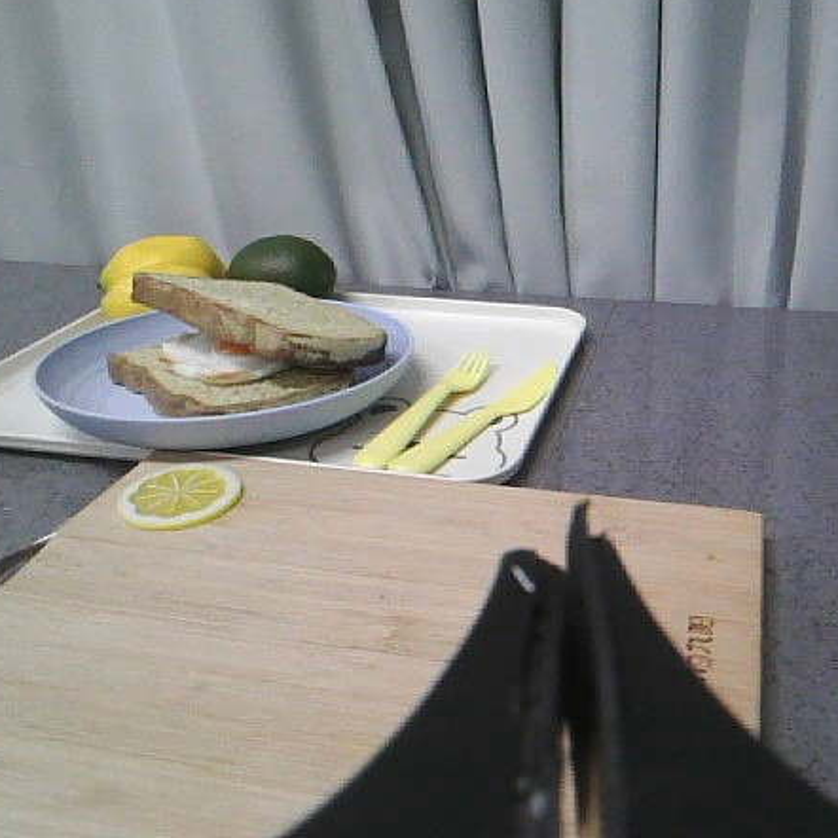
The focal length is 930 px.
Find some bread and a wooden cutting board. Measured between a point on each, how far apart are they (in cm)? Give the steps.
Bread: at (294, 327), depth ~ 54.8 cm
Wooden cutting board: at (194, 681), depth ~ 35.5 cm
Gap in the image plane ~ 14.2 cm
Depth gap = 54.8 - 35.5 = 19.3 cm
Straight-line distance = sqrt(gap in the image plane**2 + depth gap**2) = sqrt(14.2**2 + 19.3**2) = 24.0 cm
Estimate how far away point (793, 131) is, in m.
0.71
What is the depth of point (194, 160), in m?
0.82
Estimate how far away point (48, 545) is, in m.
0.43
